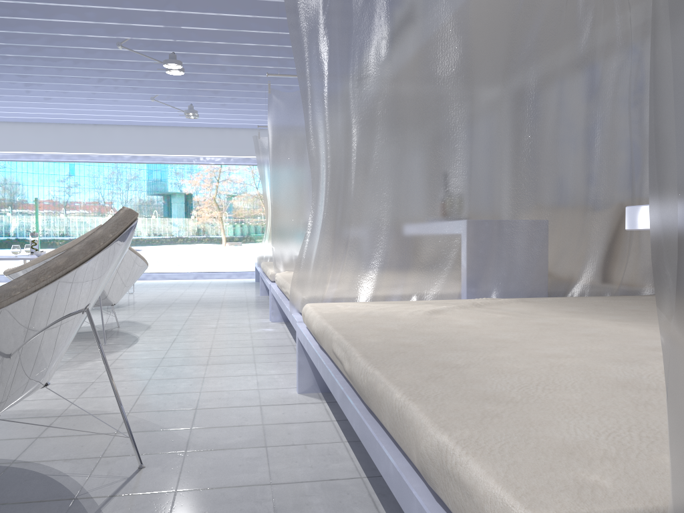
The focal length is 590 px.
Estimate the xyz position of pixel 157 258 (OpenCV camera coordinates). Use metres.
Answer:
(-3.46, 0.03, 11.15)

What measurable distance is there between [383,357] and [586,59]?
6.96ft

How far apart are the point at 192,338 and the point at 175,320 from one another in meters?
0.94

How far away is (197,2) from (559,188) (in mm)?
3347

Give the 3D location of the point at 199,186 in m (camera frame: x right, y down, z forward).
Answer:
(-2.70, -1.34, 11.23)

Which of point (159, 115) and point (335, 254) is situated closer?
point (335, 254)

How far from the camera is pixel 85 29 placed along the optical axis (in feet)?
17.0

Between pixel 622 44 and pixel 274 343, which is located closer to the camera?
pixel 622 44

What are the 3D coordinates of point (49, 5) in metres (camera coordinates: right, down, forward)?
(-2.38, -2.04, 4.82)

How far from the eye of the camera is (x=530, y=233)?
9.07 feet

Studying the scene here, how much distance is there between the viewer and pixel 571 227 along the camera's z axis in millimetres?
2820

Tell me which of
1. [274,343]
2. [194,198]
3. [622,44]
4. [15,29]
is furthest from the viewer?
[194,198]

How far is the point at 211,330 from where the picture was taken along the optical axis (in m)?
4.31

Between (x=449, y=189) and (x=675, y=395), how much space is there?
235cm

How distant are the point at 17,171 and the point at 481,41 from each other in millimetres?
10320

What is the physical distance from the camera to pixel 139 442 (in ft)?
6.35

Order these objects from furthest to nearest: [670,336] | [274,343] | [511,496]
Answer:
[274,343], [511,496], [670,336]

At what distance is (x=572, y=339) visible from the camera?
1499mm

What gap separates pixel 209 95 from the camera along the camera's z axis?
293 inches

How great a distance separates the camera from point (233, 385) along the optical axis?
2.68 meters

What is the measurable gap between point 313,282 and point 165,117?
286 inches

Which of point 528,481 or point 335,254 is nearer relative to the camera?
point 528,481

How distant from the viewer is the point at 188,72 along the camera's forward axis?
20.9 ft
